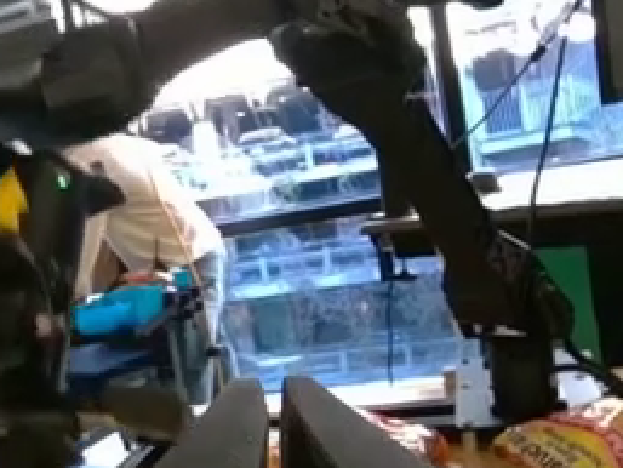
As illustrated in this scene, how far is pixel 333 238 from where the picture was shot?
130.74 inches

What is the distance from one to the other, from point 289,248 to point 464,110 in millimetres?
889

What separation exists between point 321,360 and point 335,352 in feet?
0.231

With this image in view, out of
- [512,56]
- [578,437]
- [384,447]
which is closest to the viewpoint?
[384,447]

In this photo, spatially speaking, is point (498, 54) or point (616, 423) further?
point (498, 54)

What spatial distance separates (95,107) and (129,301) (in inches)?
68.51

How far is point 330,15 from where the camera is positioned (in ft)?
1.778

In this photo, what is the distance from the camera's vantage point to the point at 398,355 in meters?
3.342

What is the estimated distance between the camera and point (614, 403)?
63.9cm

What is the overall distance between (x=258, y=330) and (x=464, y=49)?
1401 millimetres

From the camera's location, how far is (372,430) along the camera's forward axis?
0.088 m

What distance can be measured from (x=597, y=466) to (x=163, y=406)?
0.358 meters

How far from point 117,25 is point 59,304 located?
0.155 m

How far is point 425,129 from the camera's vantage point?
2.015 feet

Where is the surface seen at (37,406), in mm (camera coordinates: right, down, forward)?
(-124, 78, 340)

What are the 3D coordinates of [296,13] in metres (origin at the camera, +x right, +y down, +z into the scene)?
(-0.012, -0.143, 0.522)

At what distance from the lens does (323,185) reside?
3.298 meters

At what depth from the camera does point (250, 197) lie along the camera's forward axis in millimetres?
3341

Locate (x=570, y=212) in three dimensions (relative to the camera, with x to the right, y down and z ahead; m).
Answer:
(0.338, -0.027, 1.106)

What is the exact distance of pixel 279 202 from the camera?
3328 mm

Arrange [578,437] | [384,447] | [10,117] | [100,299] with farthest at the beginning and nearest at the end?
1. [100,299]
2. [578,437]
3. [10,117]
4. [384,447]

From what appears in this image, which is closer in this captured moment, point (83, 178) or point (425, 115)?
point (83, 178)

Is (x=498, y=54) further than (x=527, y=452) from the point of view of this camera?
Yes
